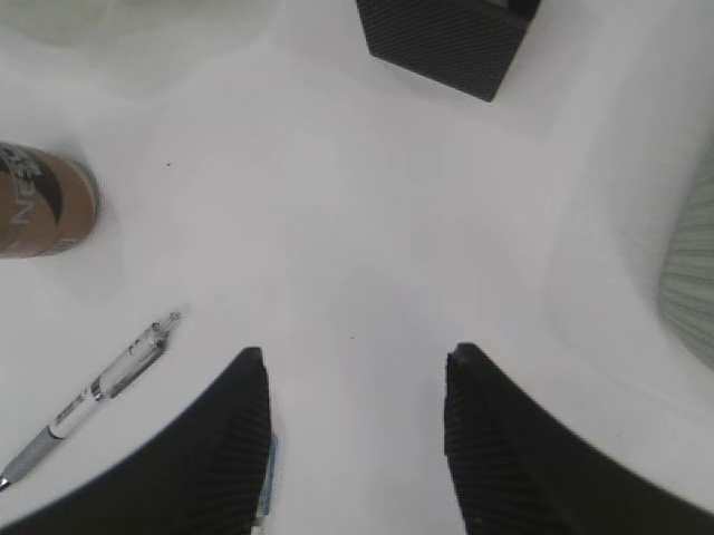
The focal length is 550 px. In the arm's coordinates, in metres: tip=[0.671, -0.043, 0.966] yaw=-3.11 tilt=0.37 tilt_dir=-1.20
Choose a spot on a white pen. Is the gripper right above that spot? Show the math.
White pen: pixel (147, 348)
Going straight down, the gripper lands at: (389, 267)
Error right in the image ≈ -0.131 m
Error up in the image ≈ -0.044 m
Image right, in the arm's axes = (cos(yaw), sin(yaw)) = (cos(-3.11), sin(-3.11)) = (-1.000, -0.032)
Image up, in the arm's axes = (-sin(yaw), cos(yaw)) = (0.032, -1.000)
Move = error right × image right + error up × image up = -0.131 × (-1.000, -0.032) + (-0.044) × (0.032, -1.000) = (0.130, 0.048) m
Target = tip + move = (0.671, -0.043) + (0.130, 0.048) = (0.801, 0.005) m
Distance to move = √(0.130² + 0.048²) = 0.139 m
Lined up (within 0.02 m)? 0.139 ≥ 0.02, so no
